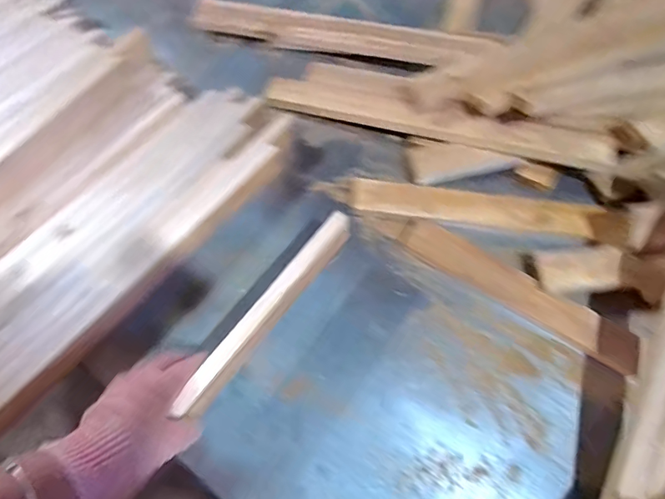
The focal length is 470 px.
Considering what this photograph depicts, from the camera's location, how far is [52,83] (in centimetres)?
71.5

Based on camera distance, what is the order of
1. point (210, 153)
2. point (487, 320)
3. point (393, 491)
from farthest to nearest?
point (210, 153) → point (487, 320) → point (393, 491)

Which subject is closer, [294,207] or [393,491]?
[393,491]

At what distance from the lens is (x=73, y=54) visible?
73.5 centimetres

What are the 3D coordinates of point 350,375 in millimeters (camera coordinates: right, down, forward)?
(22, 161, 601)

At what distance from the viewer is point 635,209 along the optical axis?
23.37 inches

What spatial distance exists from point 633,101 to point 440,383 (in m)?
0.482

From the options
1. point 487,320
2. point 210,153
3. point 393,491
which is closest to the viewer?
point 393,491

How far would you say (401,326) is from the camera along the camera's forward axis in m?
0.614

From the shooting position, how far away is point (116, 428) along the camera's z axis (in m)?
0.412

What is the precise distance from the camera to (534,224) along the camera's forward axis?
0.669m

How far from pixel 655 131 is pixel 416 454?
1.763 feet

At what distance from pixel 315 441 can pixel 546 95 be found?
0.555 meters

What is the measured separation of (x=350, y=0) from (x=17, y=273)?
0.723m

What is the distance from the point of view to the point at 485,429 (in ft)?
1.856

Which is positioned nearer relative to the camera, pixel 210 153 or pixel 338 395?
pixel 338 395

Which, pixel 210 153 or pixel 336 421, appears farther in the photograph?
pixel 210 153

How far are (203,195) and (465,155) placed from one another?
0.379m

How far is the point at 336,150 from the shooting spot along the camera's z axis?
2.387ft

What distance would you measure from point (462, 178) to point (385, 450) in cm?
39.6

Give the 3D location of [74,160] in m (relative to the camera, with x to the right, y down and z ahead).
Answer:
(-0.352, -0.122, 0.647)

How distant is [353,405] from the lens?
0.586m

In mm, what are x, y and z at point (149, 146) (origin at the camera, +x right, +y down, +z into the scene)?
(-258, -146, 668)
